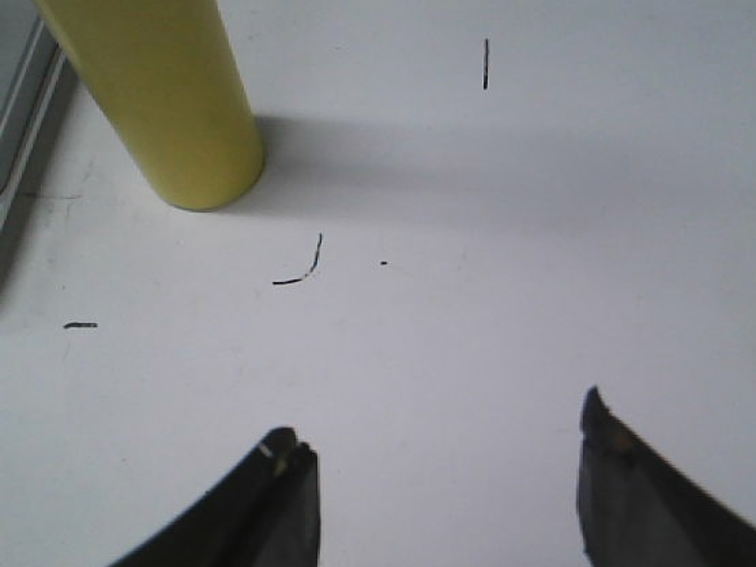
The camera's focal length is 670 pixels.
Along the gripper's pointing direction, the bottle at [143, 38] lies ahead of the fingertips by 167 millimeters.
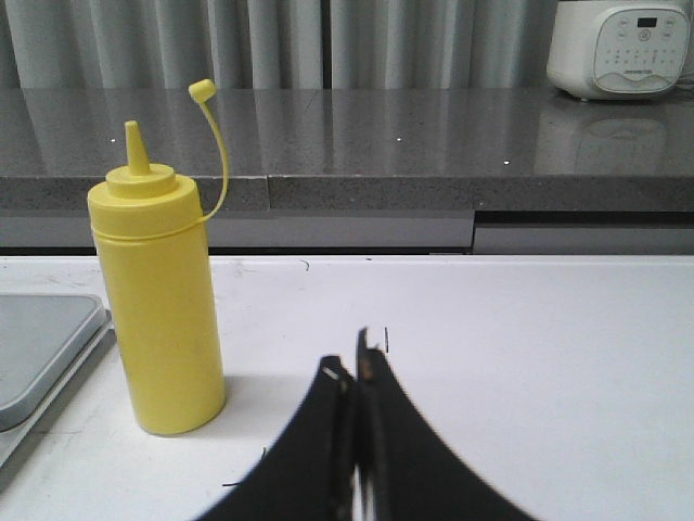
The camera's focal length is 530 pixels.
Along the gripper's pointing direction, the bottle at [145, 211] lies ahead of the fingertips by 186 millimeters.
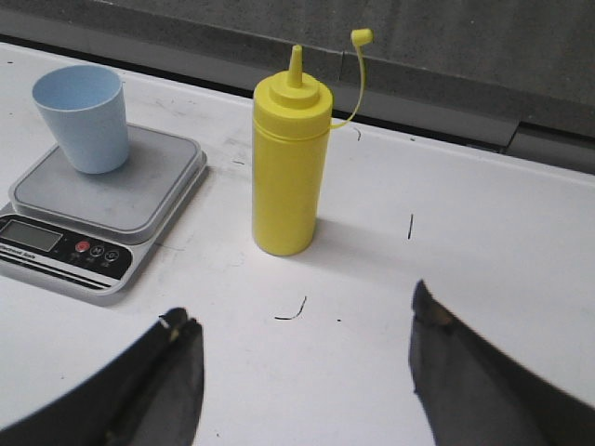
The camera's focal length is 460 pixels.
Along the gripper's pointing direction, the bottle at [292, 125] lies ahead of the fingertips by 237 millimeters.
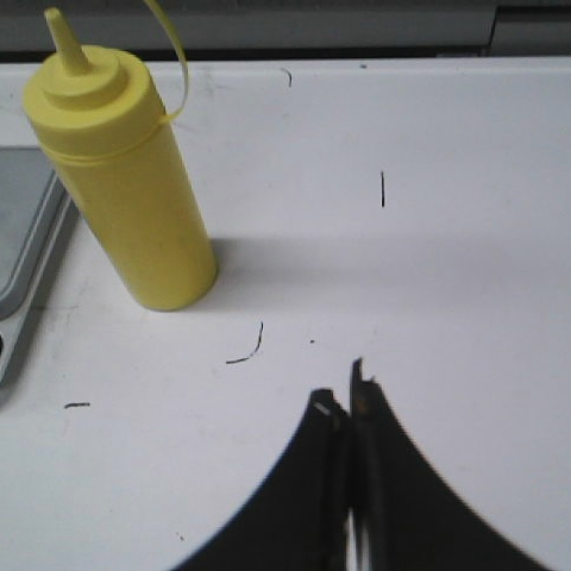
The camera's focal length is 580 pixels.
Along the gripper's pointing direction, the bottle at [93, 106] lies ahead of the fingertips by 181 millimeters.
